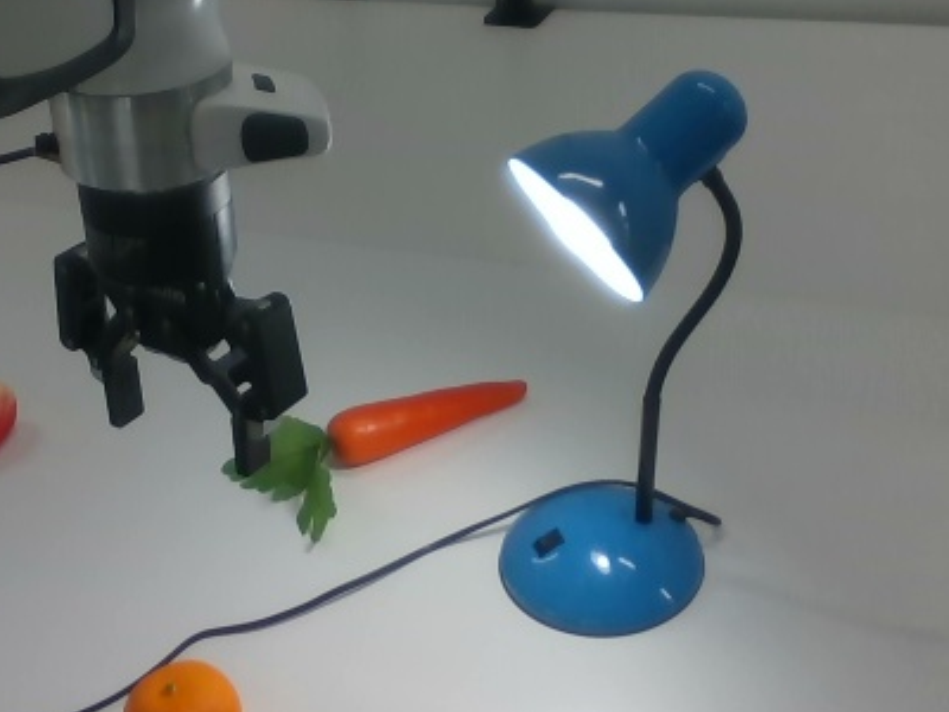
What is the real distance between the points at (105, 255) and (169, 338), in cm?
5.6
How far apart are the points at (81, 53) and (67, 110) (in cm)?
6.8
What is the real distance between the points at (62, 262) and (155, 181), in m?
0.12
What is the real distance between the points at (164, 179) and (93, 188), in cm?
5.3
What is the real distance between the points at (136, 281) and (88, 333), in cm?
10.5
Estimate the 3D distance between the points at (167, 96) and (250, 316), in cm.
11.5
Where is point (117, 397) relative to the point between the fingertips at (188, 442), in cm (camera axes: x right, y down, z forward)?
-4.0, -2.4, 0.9
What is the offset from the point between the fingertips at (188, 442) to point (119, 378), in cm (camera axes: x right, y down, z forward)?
-3.8, -3.5, 0.7
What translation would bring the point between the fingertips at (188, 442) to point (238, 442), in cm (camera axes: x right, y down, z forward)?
3.0, -0.4, -4.3
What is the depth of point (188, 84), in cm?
64.6
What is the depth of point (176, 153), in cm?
65.7
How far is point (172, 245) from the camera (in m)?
0.68
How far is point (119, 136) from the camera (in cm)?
64.9
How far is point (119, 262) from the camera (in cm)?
69.1
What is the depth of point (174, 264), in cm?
68.9
